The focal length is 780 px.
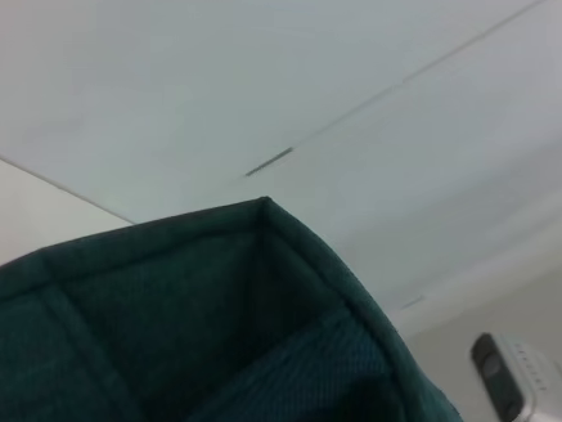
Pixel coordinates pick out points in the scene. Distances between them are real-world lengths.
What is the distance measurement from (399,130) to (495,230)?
49.7cm

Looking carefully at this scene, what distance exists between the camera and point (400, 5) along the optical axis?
1.759ft

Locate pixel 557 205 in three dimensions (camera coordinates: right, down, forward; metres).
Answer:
(0.396, -0.008, 1.171)

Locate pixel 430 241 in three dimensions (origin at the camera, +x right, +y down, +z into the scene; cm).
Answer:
(19.8, 4.1, 106.2)

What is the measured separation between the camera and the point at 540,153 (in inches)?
36.81

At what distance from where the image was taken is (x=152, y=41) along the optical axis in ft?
1.50

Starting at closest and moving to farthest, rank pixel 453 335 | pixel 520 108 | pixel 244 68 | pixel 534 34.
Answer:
pixel 244 68 → pixel 534 34 → pixel 520 108 → pixel 453 335

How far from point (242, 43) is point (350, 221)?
1.313 ft

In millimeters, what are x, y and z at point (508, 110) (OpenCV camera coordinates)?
(216, -96, 774)

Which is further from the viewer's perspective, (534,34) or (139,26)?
(534,34)

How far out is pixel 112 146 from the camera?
1.753 ft

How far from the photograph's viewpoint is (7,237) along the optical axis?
455 mm

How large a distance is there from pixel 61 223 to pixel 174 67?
13.7 cm

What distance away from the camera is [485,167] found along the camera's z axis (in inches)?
35.22

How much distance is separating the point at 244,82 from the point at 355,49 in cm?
8.4

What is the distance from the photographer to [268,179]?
68.2 centimetres

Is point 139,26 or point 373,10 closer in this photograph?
point 139,26

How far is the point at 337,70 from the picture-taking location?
0.57 meters

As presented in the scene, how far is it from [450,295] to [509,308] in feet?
1.02

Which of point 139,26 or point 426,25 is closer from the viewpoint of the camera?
point 139,26

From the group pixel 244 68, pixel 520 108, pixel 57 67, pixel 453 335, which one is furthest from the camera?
pixel 453 335

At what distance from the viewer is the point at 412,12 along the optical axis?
1.801 ft

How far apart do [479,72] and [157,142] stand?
0.29m
